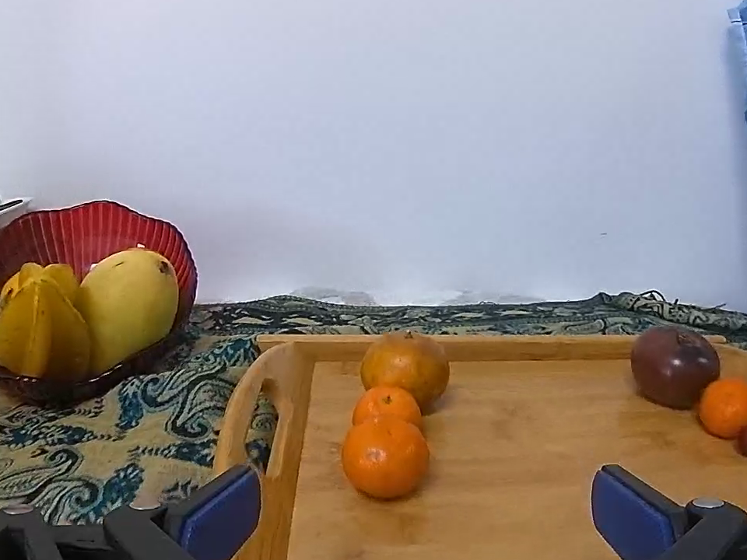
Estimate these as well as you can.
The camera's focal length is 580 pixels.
(1) Would a coin placed midway between the big orange @ column 384, row 457 and the starfruit be on the left of the starfruit in the photo?
A: yes
B: no
Solution: B
(2) Would shoving the starfruit leftward bring it closer to the middle of the picture?
A: no
B: yes
Solution: A
(3) Sweeping your eyes left to right across the picture, which one do you see second, the brownish round fruit @ column 406, row 368 or the mango?
A: the brownish round fruit
B: the mango
Solution: A
(4) Which way should the red bowl @ column 44, row 230 be pushed to move it toward the middle of the photo, right or left?
A: right
B: left
Solution: A
(5) If a detector's box slid from the dark purple fruit @ column 675, row 366 onto the mango by mistake, did it slide left or right?
A: right
B: left
Solution: B
(6) Turn the image a quarter turn anticlockwise: which of the small orange @ column 387, row 407 or the mango is then nearer the left-hand edge?
A: the small orange
B: the mango
Solution: B
